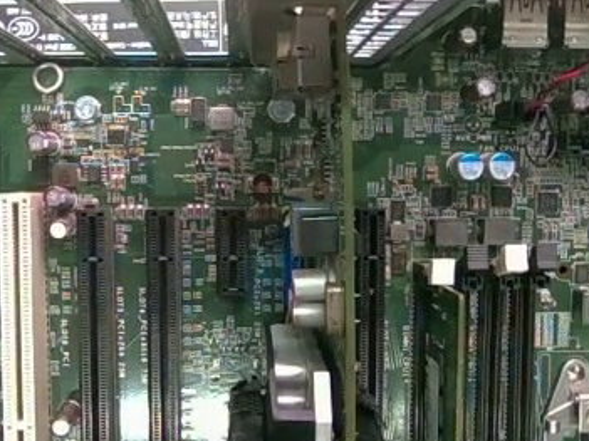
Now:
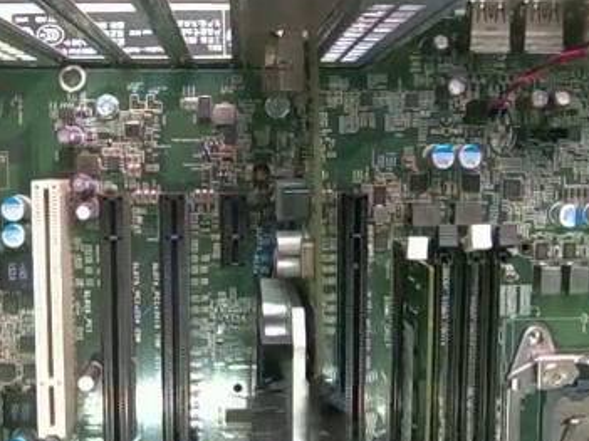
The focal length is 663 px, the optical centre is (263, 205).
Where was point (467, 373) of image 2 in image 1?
[498, 413]
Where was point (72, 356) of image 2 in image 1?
[47, 394]
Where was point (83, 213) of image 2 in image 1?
[58, 231]
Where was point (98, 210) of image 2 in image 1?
[75, 227]
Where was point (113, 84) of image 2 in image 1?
[94, 84]
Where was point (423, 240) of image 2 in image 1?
[450, 262]
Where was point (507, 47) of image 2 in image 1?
[545, 41]
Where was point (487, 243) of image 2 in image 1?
[523, 266]
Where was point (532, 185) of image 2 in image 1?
[571, 199]
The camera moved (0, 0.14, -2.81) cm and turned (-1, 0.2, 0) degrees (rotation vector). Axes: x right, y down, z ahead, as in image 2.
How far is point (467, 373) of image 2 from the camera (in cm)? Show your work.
Same point in image 1: (498, 413)
Lens distortion: small
With the camera's turn undone = (498, 413) rotated by (1, -0.2, 0) degrees = (494, 400)
Parallax in x = 494 − 467 = 27 px
Pixels from centre = 494 − 263 = 231 px
Depth = (focal length × move right − pixels from centre × move ahead) ÷ parallax = (663 × 0 − 231 × (-2.81)) ÷ 27 = (0 − (-649.11)) ÷ 27 = 649.11 ÷ 27 = 24.0 cm
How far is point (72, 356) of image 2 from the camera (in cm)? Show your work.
Same point in image 1: (47, 394)
Lens distortion: small
With the camera's turn undone = (47, 394) rotated by (1, -0.2, 0) degrees = (45, 382)
Parallax in x = 45 − 72 = -27 px
Pixels from centre = 45 − 263 = -218 px
Depth = (focal length × move right − pixels from centre × move ahead) ÷ parallax = (663 × 0 − (-218) × (-2.81)) ÷ (-27) = (0 − 612.58) ÷ (-27) = -612.58 ÷ (-27) = 22.7 cm
